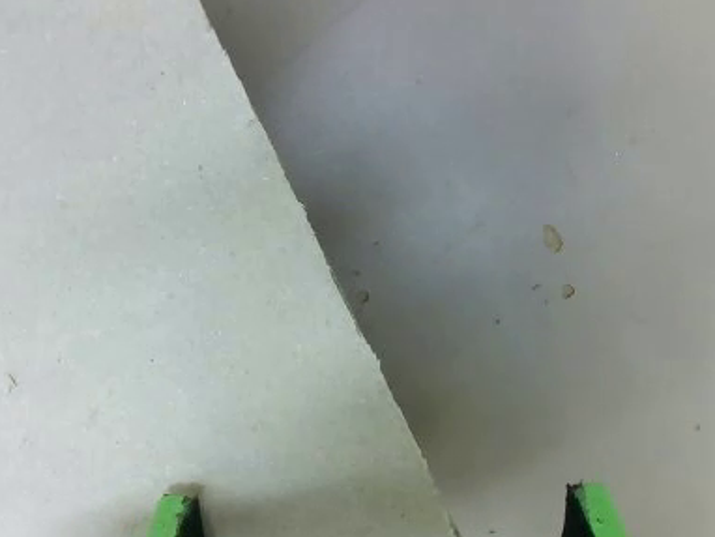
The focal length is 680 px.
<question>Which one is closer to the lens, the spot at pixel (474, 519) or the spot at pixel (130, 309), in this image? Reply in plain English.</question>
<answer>It's the spot at pixel (130, 309).</answer>
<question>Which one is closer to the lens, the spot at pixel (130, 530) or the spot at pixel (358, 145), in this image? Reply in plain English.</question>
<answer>It's the spot at pixel (130, 530).</answer>
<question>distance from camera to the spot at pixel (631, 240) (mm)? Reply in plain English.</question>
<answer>About 257 mm from the camera.</answer>
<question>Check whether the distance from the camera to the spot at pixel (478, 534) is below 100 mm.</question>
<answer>Nope.</answer>
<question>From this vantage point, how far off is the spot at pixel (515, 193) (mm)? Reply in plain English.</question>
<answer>The depth is 255 mm.</answer>
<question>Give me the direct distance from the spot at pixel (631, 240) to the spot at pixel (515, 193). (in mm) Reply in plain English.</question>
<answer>Just about 52 mm.</answer>
